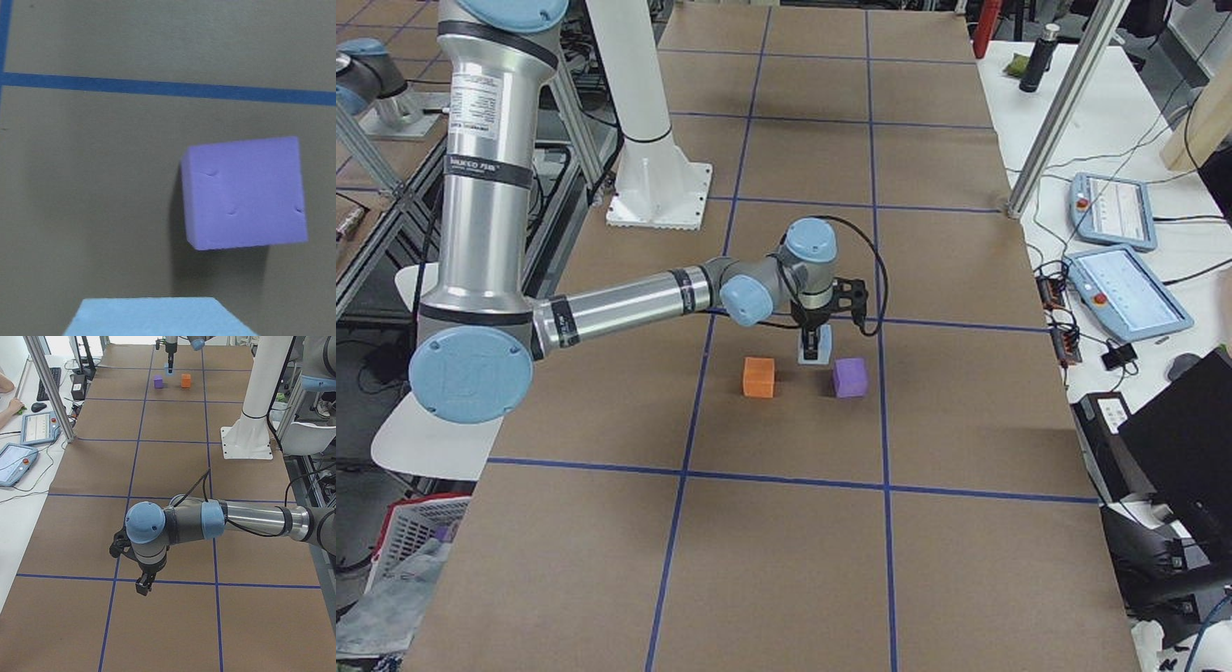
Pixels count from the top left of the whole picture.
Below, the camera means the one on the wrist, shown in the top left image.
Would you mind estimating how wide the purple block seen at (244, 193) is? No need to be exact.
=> 7 centimetres
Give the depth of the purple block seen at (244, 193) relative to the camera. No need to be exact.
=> 21 centimetres
